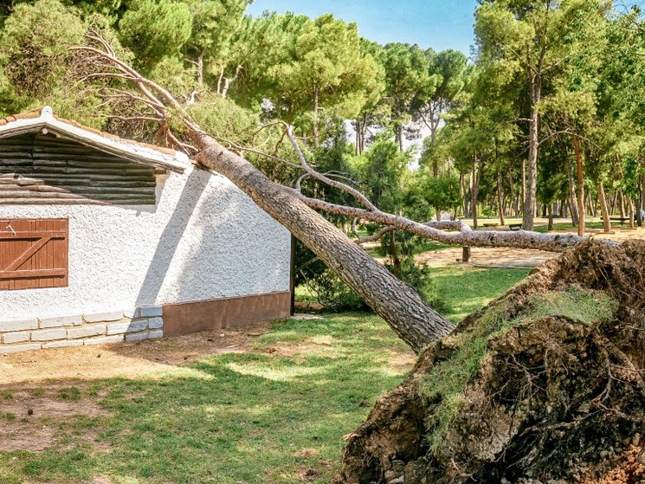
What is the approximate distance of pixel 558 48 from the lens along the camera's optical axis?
27115 mm

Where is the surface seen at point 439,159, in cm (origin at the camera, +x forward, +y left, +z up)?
(3252, -521, 367)

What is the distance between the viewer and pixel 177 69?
1747cm

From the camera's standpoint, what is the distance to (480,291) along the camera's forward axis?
707 inches

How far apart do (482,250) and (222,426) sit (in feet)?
70.6

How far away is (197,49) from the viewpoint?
27597mm

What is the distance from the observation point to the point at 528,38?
26.4m

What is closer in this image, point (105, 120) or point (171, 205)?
point (171, 205)

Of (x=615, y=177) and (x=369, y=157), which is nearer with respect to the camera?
(x=369, y=157)

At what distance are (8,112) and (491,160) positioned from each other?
73.2 ft

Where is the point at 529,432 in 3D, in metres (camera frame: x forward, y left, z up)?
(5.13, -1.46, -1.35)

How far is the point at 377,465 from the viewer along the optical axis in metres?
5.54

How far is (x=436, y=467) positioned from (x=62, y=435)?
3.81 m

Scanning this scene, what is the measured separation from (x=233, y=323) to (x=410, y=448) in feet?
25.0

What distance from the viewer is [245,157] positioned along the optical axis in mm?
14183

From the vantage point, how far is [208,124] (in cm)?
1338

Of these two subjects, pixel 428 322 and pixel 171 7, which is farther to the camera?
pixel 171 7

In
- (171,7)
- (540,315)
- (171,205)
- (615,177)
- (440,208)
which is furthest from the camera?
(440,208)

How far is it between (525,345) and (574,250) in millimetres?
1106

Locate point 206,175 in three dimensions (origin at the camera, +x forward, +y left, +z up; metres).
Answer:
(12.36, 2.01, 1.15)

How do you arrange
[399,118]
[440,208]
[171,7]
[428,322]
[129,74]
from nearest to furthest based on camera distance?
[428,322], [129,74], [171,7], [440,208], [399,118]

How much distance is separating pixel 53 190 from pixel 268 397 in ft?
15.2

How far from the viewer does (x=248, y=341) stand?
38.7 ft
